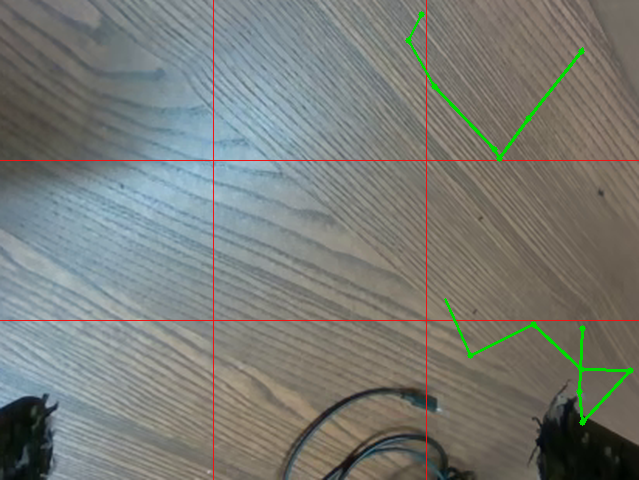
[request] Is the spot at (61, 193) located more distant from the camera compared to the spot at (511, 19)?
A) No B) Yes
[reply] A) No
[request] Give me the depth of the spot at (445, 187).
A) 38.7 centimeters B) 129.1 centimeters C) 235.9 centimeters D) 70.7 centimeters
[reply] A) 38.7 centimeters
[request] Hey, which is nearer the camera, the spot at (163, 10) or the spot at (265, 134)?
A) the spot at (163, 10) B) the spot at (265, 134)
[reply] A) the spot at (163, 10)
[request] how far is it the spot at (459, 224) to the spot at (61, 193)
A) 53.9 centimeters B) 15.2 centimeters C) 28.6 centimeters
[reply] C) 28.6 centimeters
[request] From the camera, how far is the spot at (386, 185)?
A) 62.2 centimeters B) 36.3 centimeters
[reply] B) 36.3 centimeters
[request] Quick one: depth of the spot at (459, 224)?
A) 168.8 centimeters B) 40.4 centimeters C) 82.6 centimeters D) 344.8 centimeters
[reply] B) 40.4 centimeters
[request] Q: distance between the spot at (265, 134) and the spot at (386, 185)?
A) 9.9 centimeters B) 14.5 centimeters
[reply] A) 9.9 centimeters
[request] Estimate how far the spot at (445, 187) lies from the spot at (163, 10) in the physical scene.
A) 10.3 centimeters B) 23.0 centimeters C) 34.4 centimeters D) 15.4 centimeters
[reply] B) 23.0 centimeters
